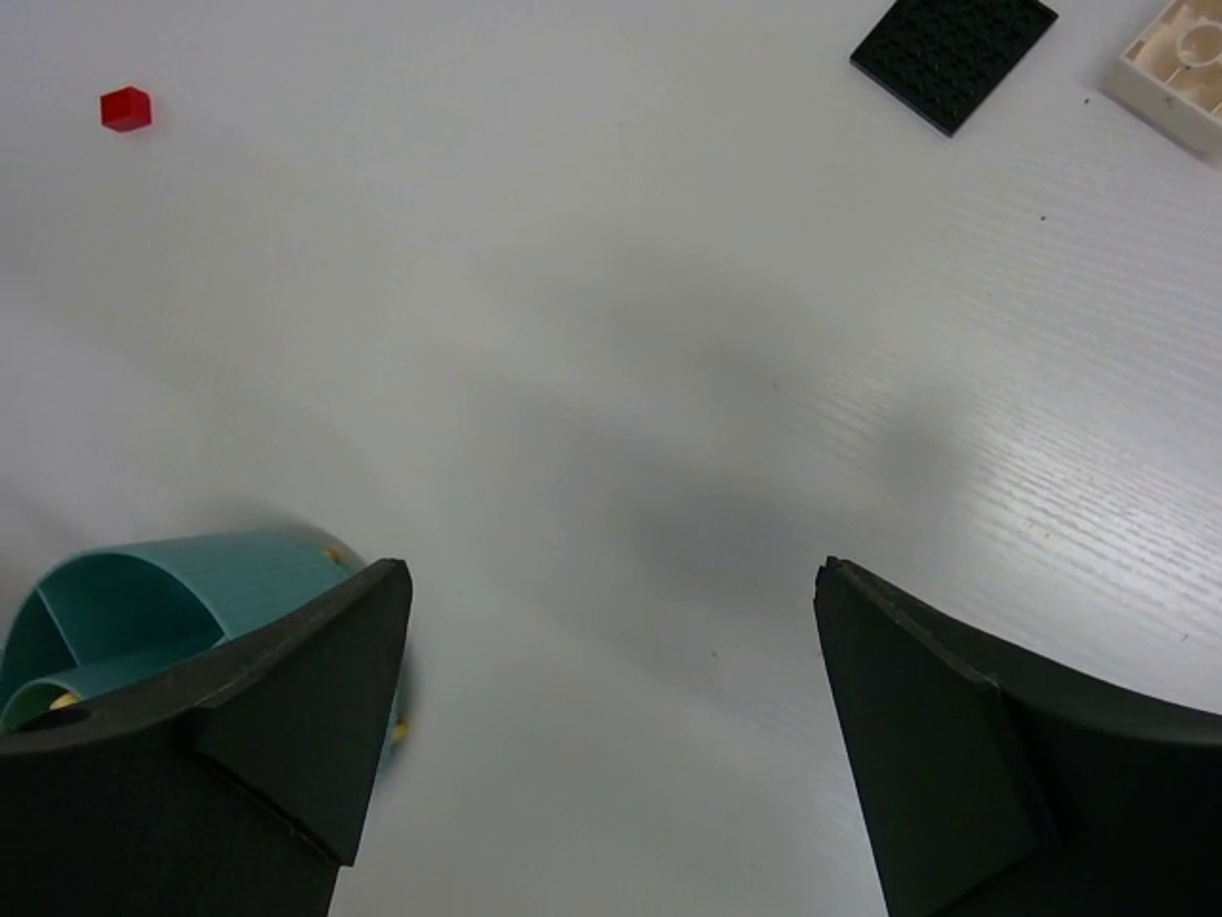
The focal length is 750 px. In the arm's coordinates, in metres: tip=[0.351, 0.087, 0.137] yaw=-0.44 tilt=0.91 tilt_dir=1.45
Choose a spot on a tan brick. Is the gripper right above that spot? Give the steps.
Tan brick: pixel (1175, 58)
Going straight down, the gripper lands at: (759, 519)
Gap right in the picture ~ 0.130 m
Gap up in the picture ~ 0.144 m
Picture right, in the arm's axes = (cos(yaw), sin(yaw)) = (cos(-0.44), sin(-0.44)) = (0.905, -0.426)
Picture up, in the arm's axes = (-sin(yaw), cos(yaw)) = (0.426, 0.905)
Move = gap right * picture right + gap up * picture up = 0.130 * (0.905, -0.426) + 0.144 * (0.426, 0.905) = (0.179, 0.075) m
New position = tip + move = (0.351, 0.087) + (0.179, 0.075) = (0.530, 0.162) m
Length of the move = sqrt(0.179**2 + 0.075**2) = 0.194 m
Lined up (within 0.02 m)? 0.194 >= 0.02, so no
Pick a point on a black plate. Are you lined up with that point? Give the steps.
Black plate: pixel (955, 50)
Going straight down, the gripper lands at: (759, 519)
Gap right in the picture ~ 0.070 m
Gap up in the picture ~ 0.166 m
Picture right, in the arm's axes = (cos(yaw), sin(yaw)) = (cos(-0.44), sin(-0.44)) = (0.905, -0.426)
Picture up, in the arm's axes = (-sin(yaw), cos(yaw)) = (0.426, 0.905)
Move = gap right * picture right + gap up * picture up = 0.070 * (0.905, -0.426) + 0.166 * (0.426, 0.905) = (0.134, 0.120) m
New position = tip + move = (0.351, 0.087) + (0.134, 0.120) = (0.485, 0.207) m
Length of the move = sqrt(0.134**2 + 0.120**2) = 0.180 m
Lined up (within 0.02 m)? 0.180 >= 0.02, so no
